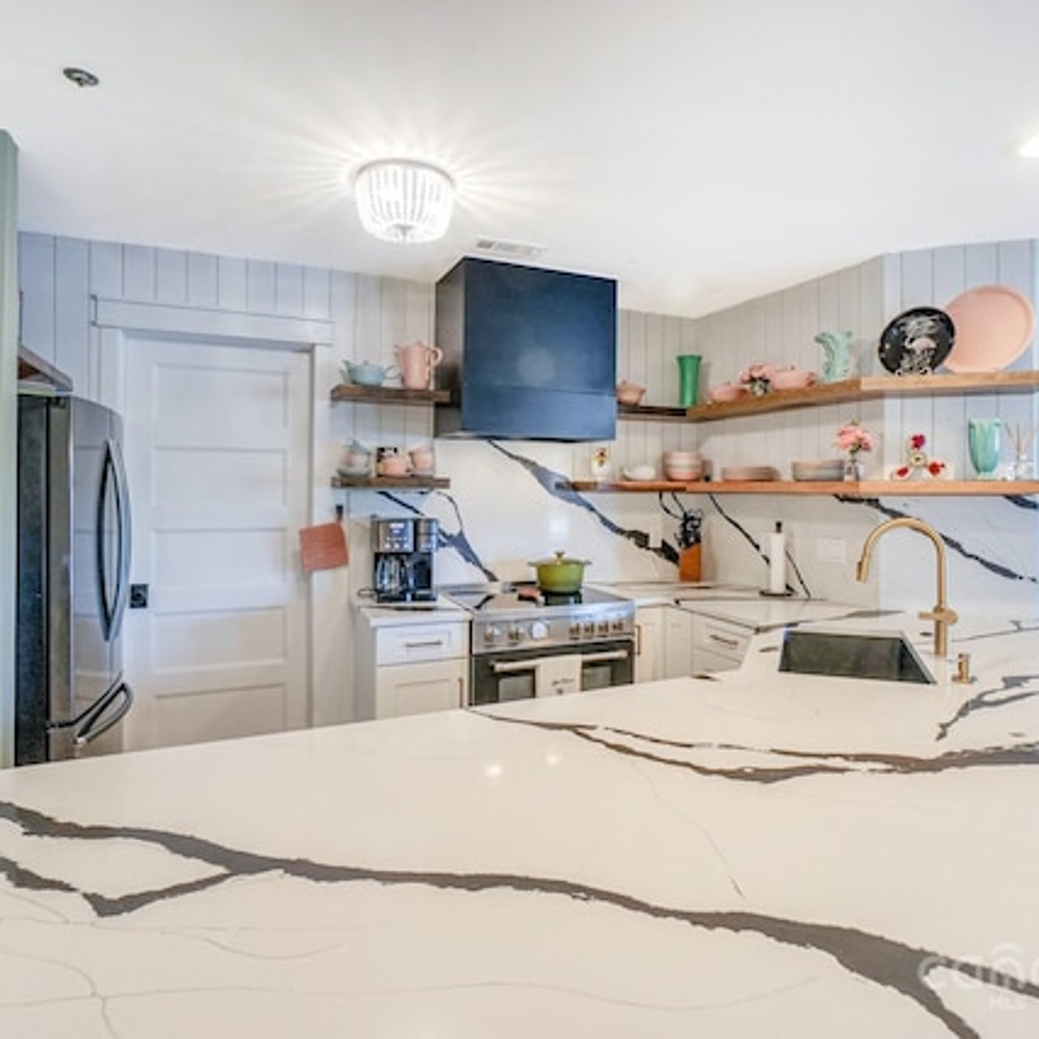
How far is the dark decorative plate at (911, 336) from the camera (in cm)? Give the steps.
Endpoints: (878, 340), (955, 340)
True size ≈ 29.8 cm
Size in pixels = 955 - 878 = 77 px
Focal length ≈ 700 px
Depth = focal length × true size / size in pixels = 700 × 29.8 / 77 = 270.9 cm
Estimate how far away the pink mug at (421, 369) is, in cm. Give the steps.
Endpoints: (418, 342), (418, 390)
True size ≈ 20.5 cm
Size in pixels = 390 - 342 = 48 px
Depth = focal length × true size / size in pixels = 700 × 20.5 / 48 = 299.0 cm
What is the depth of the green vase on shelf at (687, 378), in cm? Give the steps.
Endpoints: (688, 353), (688, 410)
True size ≈ 29.9 cm
Size in pixels = 410 - 353 = 57 px
Depth = focal length × true size / size in pixels = 700 × 29.9 / 57 = 367.2 cm
